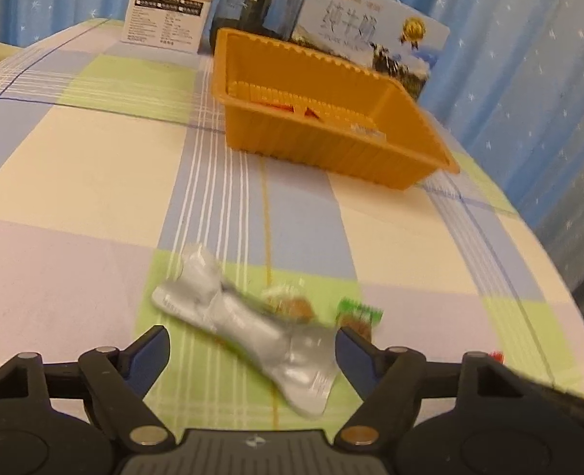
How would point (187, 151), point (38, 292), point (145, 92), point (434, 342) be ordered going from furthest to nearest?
1. point (145, 92)
2. point (187, 151)
3. point (434, 342)
4. point (38, 292)

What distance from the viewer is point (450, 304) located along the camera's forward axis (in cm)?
29.2

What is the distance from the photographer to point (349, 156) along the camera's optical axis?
0.357 m

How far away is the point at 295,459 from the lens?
5.4 centimetres

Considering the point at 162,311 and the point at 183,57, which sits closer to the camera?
the point at 162,311

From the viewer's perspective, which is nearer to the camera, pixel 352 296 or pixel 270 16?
pixel 352 296

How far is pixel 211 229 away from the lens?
253mm

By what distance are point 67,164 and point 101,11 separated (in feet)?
2.822

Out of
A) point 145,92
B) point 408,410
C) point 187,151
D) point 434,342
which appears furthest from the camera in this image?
point 145,92

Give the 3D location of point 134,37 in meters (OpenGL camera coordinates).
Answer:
(-0.248, 0.331, -0.483)

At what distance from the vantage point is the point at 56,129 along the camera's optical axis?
26.9 cm

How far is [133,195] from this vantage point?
0.811ft

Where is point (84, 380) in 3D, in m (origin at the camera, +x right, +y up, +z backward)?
(-0.052, -0.036, -0.075)

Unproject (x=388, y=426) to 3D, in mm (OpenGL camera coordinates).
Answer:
(20, -37, -63)

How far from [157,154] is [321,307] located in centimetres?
19.0

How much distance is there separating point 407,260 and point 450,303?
0.056 metres

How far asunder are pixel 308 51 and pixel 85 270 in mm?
398

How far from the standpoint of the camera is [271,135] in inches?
12.87

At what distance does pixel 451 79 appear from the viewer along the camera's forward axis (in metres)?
0.775

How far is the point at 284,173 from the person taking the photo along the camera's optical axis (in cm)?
34.1

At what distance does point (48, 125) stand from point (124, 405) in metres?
0.313

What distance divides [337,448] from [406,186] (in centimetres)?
38.0

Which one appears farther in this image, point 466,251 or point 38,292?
point 466,251
